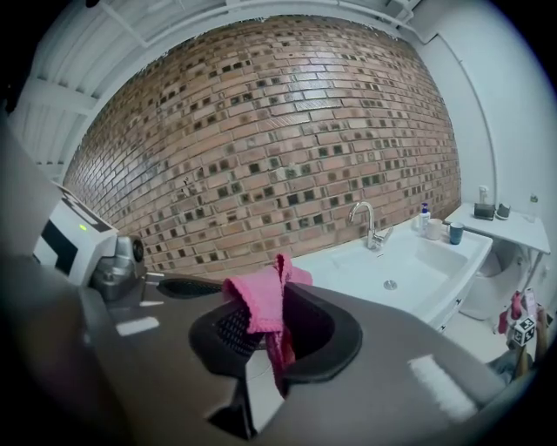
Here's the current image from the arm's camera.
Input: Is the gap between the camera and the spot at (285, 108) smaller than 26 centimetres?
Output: No
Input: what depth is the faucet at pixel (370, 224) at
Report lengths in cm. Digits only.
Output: 55.2
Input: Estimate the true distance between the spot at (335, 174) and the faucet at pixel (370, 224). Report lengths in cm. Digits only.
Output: 28.8
